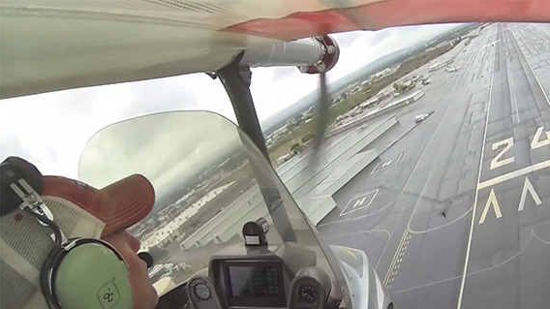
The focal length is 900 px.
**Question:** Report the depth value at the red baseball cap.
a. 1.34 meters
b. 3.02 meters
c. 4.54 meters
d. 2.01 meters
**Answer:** a

